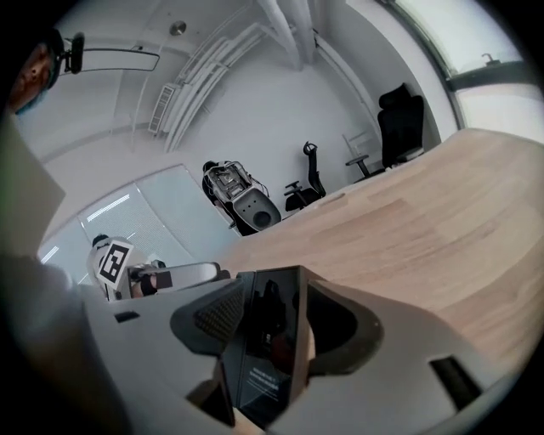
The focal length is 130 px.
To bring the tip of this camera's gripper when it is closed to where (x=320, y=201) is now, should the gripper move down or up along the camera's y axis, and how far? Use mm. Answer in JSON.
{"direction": "up", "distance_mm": 120}

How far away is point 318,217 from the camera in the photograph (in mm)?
410

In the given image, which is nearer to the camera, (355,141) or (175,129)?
(355,141)

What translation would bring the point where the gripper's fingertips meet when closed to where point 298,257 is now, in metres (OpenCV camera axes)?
(0.068, 0.044, 0.206)

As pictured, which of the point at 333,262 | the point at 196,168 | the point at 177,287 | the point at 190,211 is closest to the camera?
the point at 177,287

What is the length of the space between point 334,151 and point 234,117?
175.3cm

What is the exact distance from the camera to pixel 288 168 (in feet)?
6.62

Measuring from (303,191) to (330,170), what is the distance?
21.62 inches

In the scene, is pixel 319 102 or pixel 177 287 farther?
pixel 319 102

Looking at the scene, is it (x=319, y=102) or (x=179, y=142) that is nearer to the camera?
(x=319, y=102)

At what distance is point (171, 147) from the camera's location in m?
2.02

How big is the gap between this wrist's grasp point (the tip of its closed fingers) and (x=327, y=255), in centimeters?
19.2

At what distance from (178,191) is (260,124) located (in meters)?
1.93

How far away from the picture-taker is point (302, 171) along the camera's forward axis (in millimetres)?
1976

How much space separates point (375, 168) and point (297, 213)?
5.141 feet

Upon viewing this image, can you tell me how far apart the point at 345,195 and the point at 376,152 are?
163.5 centimetres

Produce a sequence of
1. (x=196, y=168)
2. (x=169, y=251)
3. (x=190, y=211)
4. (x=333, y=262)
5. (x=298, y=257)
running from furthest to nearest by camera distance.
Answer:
(x=196, y=168)
(x=190, y=211)
(x=169, y=251)
(x=298, y=257)
(x=333, y=262)

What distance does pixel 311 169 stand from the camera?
5.420 ft

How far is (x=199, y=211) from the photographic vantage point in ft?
7.71

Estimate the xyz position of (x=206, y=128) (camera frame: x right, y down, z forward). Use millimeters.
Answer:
(-1333, -1755, 2059)

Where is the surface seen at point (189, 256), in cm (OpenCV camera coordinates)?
(-146.2, 65.2, 194.1)

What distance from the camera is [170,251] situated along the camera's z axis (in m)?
1.72

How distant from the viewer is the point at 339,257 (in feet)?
0.75

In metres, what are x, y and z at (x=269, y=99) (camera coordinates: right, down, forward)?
(-0.081, -1.823, 1.574)

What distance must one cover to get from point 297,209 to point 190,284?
2.04m

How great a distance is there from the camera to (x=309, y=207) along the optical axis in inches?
20.65

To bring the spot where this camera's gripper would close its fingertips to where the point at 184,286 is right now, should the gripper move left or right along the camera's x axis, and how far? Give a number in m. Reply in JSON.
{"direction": "left", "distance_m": 0.099}
